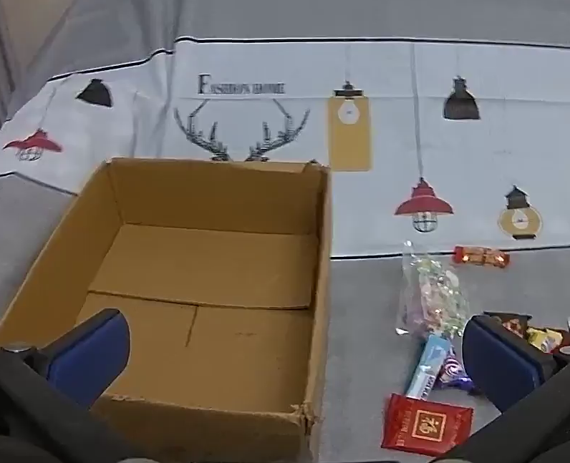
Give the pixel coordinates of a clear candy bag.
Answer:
[430, 295]

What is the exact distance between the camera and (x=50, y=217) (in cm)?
56.4

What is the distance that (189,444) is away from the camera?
405mm

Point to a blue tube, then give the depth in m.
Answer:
(426, 363), 0.518 m

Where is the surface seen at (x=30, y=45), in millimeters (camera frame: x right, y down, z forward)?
(-612, -434, 1118)

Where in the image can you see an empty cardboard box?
(320, 284)

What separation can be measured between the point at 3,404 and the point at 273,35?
0.756 m

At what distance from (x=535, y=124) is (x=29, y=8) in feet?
3.562

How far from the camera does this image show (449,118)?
0.737m

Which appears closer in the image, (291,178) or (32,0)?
(291,178)

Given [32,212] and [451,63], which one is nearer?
[32,212]

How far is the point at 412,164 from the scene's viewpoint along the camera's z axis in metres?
0.732

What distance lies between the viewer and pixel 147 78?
0.783 metres

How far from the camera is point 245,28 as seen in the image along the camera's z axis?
0.762 meters

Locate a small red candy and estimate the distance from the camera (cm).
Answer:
[480,257], 65.9 cm

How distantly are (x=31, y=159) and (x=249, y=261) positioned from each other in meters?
0.302

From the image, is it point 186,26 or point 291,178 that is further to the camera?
point 186,26

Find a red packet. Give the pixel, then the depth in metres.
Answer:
[426,421], 0.477 metres

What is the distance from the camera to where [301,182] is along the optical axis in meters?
0.637

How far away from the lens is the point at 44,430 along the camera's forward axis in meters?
0.067

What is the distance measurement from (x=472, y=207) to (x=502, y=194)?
0.050 metres

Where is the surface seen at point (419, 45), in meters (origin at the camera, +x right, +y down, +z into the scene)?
(0.202, -0.277, 0.747)
